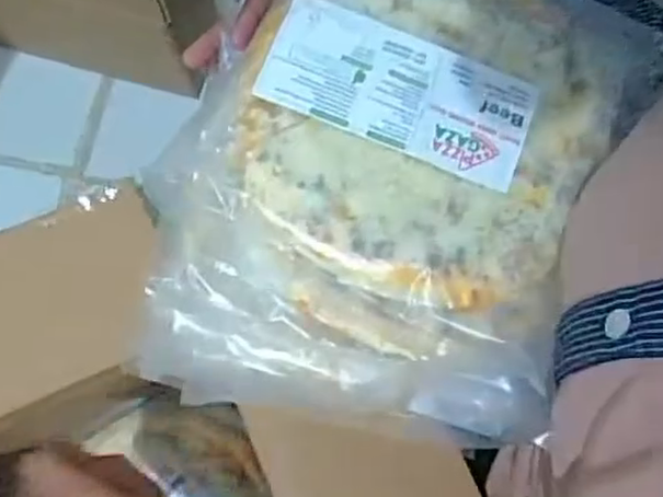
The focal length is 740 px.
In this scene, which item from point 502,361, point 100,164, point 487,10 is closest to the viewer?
point 502,361

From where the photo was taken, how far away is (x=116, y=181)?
0.69 meters

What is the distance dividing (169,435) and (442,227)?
1.056ft

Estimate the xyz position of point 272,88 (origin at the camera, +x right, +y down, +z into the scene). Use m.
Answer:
(-0.030, -0.083, 0.380)

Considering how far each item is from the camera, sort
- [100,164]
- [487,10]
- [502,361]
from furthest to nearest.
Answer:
[100,164]
[487,10]
[502,361]

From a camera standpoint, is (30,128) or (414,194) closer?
(414,194)

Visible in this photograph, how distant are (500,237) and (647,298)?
0.309 feet

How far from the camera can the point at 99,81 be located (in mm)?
721

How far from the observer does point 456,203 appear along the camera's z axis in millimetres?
374

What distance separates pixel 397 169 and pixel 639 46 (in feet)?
0.53

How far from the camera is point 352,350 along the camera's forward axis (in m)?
0.38

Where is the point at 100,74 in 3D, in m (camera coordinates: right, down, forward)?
(-0.224, -0.169, 0.721)

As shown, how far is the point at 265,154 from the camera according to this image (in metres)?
0.37

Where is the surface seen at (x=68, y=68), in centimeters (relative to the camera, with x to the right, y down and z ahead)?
(-25.6, -17.6, 72.7)

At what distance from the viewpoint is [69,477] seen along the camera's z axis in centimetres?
41.2

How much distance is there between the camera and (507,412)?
1.251 ft

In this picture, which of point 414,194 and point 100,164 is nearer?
point 414,194

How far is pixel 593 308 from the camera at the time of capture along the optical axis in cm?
31.7

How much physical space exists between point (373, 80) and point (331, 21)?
0.04 m

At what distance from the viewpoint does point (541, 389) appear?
37.2 cm

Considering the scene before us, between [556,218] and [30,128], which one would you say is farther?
[30,128]

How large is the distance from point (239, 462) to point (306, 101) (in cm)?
32.6

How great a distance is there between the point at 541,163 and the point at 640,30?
0.350ft
